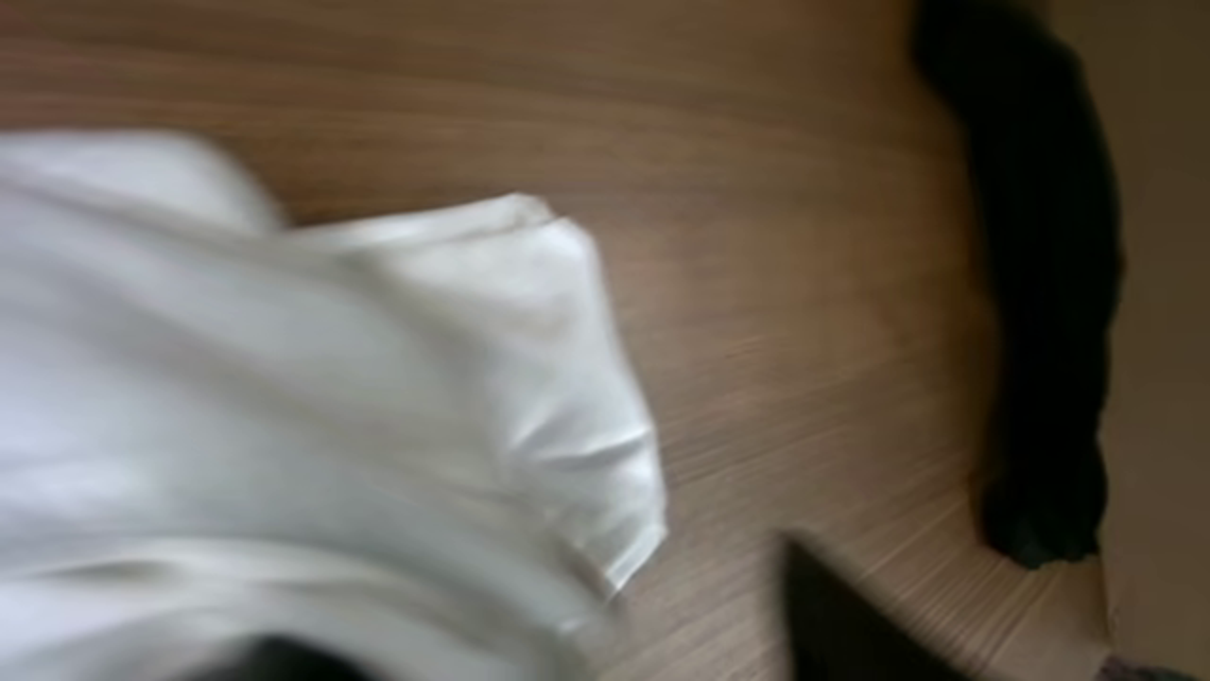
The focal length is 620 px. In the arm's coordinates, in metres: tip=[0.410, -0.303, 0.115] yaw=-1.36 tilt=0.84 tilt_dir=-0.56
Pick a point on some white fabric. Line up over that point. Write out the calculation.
White fabric: pixel (329, 436)
Where the gripper would land: (361, 479)
Offset right in the image ≈ -0.010 m
Offset up in the image ≈ 0.014 m
Image right, in the arm's axes = (cos(yaw), sin(yaw)) = (cos(-1.36), sin(-1.36)) = (0.209, -0.978)
Image up, in the arm's axes = (-sin(yaw), cos(yaw)) = (0.978, 0.209)
Move = offset right × image right + offset up × image up = -0.010 × (0.209, -0.978) + 0.014 × (0.978, 0.209) = (0.012, 0.013) m
New position = tip + move = (0.410, -0.303) + (0.012, 0.013) = (0.422, -0.290) m
Length of the move = √(0.012² + 0.013²) = 0.018 m
Lined up before moving (within 0.02 m)? 0.018 < 0.02, so yes
